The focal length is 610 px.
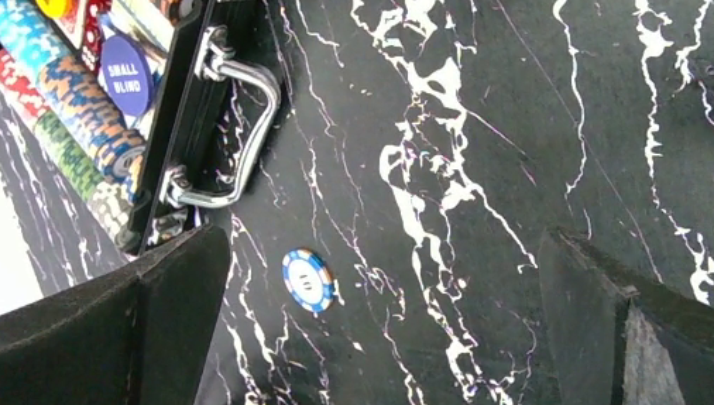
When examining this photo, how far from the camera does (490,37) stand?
236mm

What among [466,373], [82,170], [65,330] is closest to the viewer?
[65,330]

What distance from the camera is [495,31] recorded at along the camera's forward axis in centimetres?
23.4

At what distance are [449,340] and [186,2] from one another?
21.1cm

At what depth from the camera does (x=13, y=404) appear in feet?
0.245

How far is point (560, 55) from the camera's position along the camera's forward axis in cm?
21.9

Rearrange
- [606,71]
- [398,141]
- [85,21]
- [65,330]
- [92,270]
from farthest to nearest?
[92,270] → [85,21] → [398,141] → [606,71] → [65,330]

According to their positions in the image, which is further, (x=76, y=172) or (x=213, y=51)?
(x=76, y=172)

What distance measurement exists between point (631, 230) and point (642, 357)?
157 mm

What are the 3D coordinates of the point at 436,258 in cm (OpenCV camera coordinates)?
(3.9, 2.7, 29.7)

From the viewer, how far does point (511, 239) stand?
26.3 cm

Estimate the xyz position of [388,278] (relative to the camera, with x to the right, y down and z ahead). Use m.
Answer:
(0.018, 0.040, 0.325)

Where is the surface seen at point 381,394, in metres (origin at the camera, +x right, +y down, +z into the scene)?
(0.015, 0.112, 0.364)

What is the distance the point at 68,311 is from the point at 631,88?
0.612ft

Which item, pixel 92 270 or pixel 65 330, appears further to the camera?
pixel 92 270

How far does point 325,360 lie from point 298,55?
0.626 ft

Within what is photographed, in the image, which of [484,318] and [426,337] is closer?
[484,318]

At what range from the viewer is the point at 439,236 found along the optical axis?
291mm

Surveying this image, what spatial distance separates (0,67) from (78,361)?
1.487 ft

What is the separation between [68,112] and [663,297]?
0.399 metres

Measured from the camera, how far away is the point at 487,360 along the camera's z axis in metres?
0.297

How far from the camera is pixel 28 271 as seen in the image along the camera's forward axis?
2.412ft

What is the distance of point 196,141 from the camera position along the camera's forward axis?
372mm
